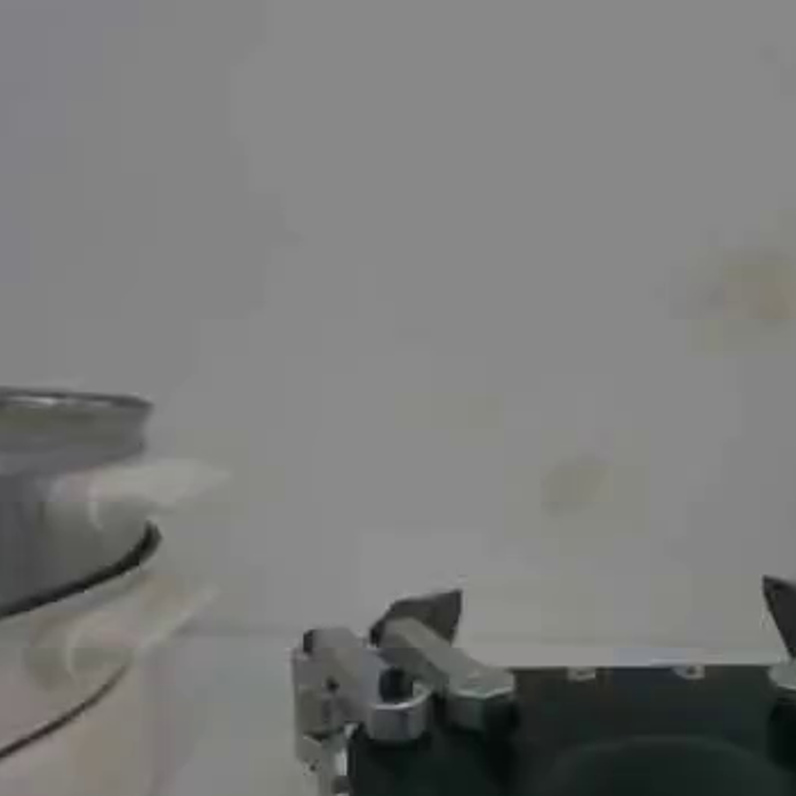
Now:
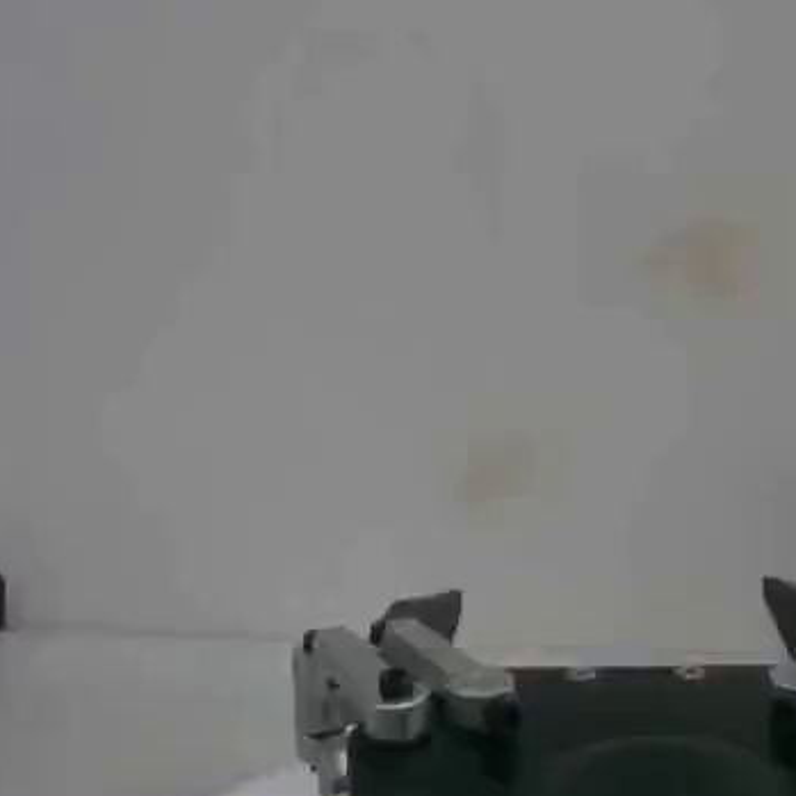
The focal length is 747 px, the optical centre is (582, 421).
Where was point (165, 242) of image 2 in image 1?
[287, 291]
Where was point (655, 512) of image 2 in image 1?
[714, 517]
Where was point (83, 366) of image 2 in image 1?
[216, 399]
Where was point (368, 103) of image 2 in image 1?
[460, 168]
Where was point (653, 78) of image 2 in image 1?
[704, 139]
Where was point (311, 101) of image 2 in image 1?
[412, 168]
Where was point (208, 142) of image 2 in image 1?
[325, 205]
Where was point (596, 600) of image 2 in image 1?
[662, 598]
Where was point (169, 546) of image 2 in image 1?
[289, 555]
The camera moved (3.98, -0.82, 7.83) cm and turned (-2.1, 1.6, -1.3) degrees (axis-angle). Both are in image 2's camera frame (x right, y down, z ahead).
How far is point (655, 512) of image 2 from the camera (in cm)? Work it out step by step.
In image 1: (714, 517)
Lens distortion: small
With the camera's turn undone = (714, 517) rotated by (2.1, -1.6, 1.3) degrees = (690, 492)
Parallax in x = 690 − 655 = 35 px
Pixels from centre = 690 − 582 = 108 px
Depth = (focal length × move right − pixels from centre × move ahead) / parallax = (747 × 3.98 − 108 × 7.83) / 35 = (2973.06 − 845.64) / 35 = 2127.42 / 35 = 60.8 cm
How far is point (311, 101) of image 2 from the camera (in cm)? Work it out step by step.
In image 1: (412, 168)
Lens distortion: small
With the camera's turn undone = (412, 168) rotated by (2.1, -1.6, 1.3) degrees = (394, 131)
Parallax in x = 394 − 311 = 83 px
Pixels from centre = 394 − 582 = -188 px
Depth = (focal length × move right − pixels from centre × move ahead) / parallax = (747 × 3.98 − (-188) × 7.83) / 83 = (2973.06 − (-1472.04)) / 83 = 4445.1 / 83 = 53.6 cm
